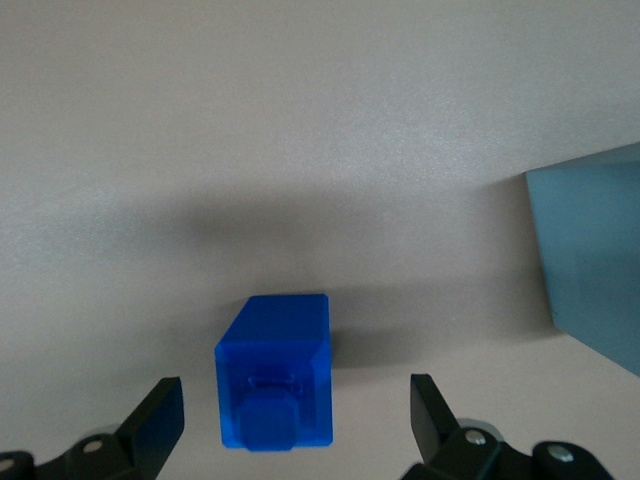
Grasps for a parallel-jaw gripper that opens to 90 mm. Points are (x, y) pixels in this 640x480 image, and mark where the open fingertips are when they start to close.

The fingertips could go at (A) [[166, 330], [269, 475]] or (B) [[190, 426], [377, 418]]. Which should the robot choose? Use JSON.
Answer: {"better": "B", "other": "slips"}

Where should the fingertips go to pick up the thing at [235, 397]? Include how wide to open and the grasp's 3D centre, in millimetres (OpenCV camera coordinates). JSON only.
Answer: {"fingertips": [[200, 375], [357, 374]], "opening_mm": 70, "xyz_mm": [-20, 60, 170]}

